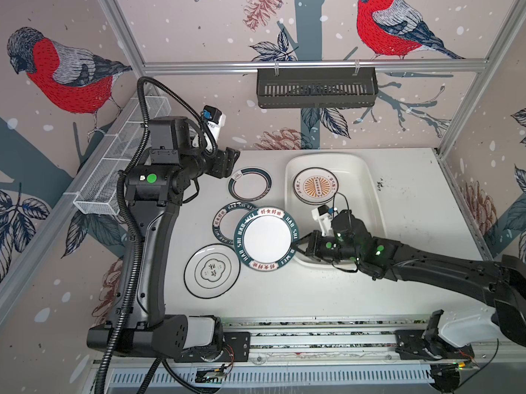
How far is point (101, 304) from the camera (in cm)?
76.9
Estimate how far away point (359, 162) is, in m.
1.09
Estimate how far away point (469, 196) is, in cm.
108.4
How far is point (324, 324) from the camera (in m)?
0.81
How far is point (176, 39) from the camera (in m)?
0.90
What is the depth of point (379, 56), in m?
0.95
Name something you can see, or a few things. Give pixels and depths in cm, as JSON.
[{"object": "black hanging wire basket", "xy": [278, 88], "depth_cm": 95.8}, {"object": "horizontal aluminium frame bar", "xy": [197, 68], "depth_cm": 90.1}]
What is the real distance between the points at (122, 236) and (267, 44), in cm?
79.1
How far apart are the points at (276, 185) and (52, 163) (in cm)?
69.0
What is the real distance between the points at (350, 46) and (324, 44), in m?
0.09
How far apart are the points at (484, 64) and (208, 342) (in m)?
1.19
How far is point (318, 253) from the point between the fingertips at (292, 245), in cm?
10.5
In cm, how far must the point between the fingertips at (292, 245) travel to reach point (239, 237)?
14.8
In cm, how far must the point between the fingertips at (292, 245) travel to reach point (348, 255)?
17.5
